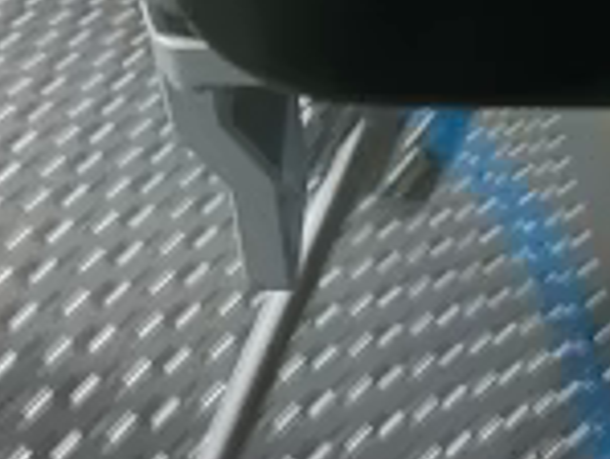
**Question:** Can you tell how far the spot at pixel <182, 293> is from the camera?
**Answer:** approximately 35.3 centimetres

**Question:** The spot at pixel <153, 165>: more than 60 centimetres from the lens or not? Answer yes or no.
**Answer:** no

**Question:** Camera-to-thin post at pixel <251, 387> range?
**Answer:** approximately 23.7 centimetres

